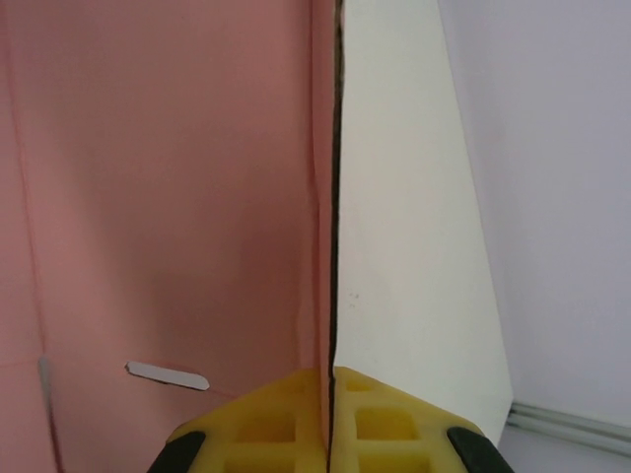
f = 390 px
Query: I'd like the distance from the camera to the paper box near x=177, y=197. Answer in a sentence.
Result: The camera is 15.9 cm from the paper box near x=177, y=197.
